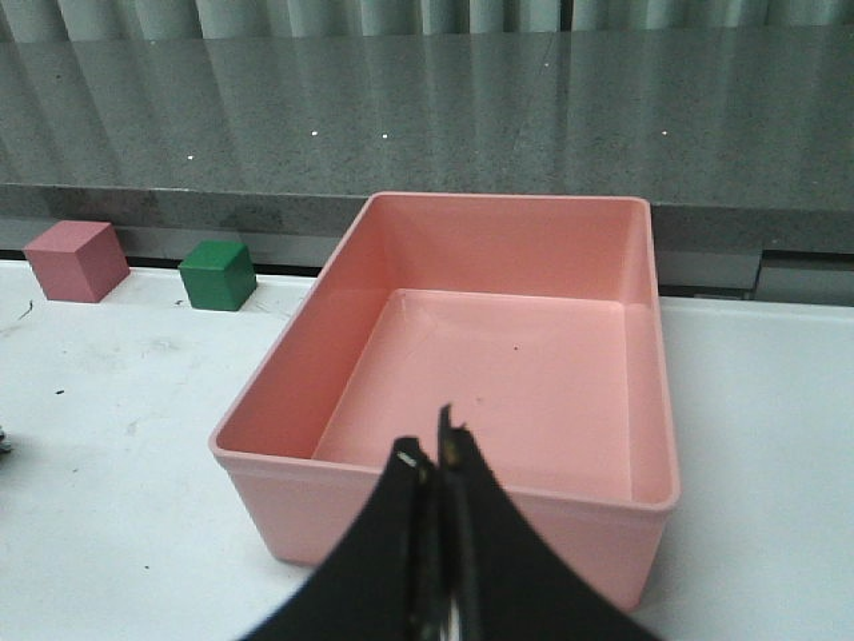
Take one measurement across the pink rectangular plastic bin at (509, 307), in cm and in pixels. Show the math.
Real size ≈ 23.4 cm
Opposite edges: (270, 353), (668, 409)
Apparent size = sqrt((668 - 270)^2 + (409 - 353)^2) = 402 px
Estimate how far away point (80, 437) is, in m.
0.51
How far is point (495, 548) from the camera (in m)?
0.08
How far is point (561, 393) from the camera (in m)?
0.50
